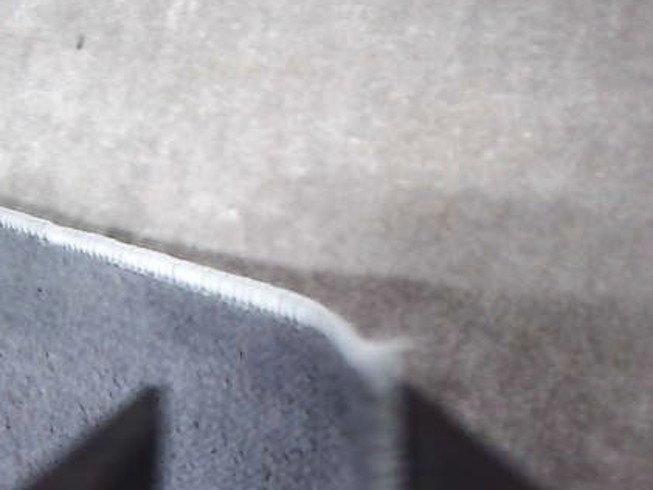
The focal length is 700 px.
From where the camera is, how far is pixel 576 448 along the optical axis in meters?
0.12

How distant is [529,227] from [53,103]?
149 mm

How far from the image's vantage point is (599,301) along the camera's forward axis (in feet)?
0.41

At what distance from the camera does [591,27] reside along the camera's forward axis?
0.14 metres

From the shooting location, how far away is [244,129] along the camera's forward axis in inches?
6.78

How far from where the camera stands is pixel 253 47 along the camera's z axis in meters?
0.18

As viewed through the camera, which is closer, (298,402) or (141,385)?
(298,402)

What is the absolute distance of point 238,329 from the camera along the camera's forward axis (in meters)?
0.16

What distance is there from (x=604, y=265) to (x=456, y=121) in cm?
4.1

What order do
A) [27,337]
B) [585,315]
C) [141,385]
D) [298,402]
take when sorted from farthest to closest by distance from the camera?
[27,337]
[141,385]
[298,402]
[585,315]

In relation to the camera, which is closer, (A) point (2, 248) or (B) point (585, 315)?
(B) point (585, 315)

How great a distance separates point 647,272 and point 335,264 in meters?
0.06

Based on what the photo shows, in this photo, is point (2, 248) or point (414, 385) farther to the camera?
point (2, 248)

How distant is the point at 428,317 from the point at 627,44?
0.06m

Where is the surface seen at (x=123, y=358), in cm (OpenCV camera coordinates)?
(-5.2, 2.9, 17.6)

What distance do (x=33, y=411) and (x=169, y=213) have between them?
2.66 inches

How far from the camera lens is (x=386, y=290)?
145 mm

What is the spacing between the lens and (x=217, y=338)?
0.535 feet

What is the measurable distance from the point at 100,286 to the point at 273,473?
0.07 m

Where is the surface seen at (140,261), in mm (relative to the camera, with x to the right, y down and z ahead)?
(-48, 4, 179)

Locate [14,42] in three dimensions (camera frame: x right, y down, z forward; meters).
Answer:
(-0.104, -0.067, 0.227)

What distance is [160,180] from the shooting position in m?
0.18

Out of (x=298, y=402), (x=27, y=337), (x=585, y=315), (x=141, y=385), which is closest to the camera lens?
(x=585, y=315)
